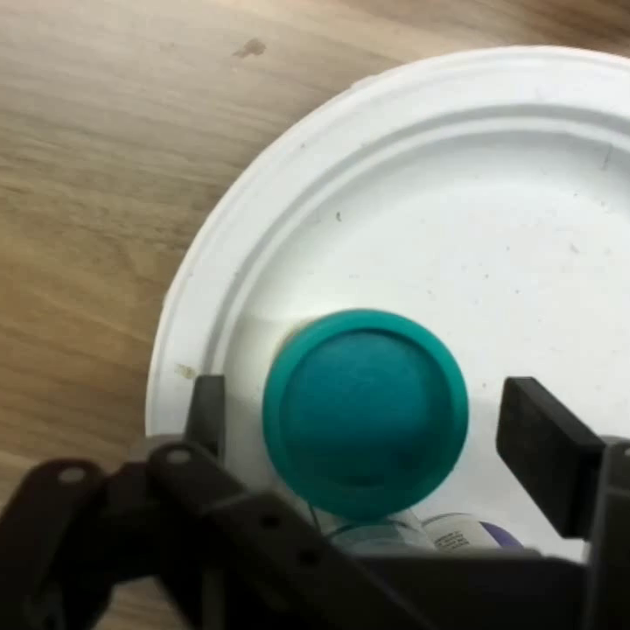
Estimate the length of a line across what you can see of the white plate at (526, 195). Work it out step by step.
Actual span ≈ 14.6 cm
Opposite edges: (455, 510), (559, 48)
Apparent span = √((559 − 455)² + (510 − 48)²) = 474 px
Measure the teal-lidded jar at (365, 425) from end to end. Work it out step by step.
Actual span ≈ 5.8 cm
Opposite edges: (365, 310), (365, 520)
Apparent span = 520 − 310 = 210 px
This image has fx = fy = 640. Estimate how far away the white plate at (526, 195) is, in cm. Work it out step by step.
Depth = focal length × actual span / apparent span = 640 × 14.6 / 474 = 19.7 cm
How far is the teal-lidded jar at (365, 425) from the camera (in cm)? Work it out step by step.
Depth = focal length × actual span / apparent span = 640 × 5.8 / 210 = 17.7 cm
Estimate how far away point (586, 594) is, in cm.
7.9
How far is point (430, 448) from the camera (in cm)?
17.5
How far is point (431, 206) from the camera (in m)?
0.200
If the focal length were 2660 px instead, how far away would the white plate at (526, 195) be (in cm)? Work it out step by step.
Depth = focal length × actual span / apparent span = 2660 × 14.6 / 474 = 81.9 cm
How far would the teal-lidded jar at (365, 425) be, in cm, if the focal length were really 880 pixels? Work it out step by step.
Depth = focal length × actual span / apparent span = 880 × 5.8 / 210 = 24.3 cm
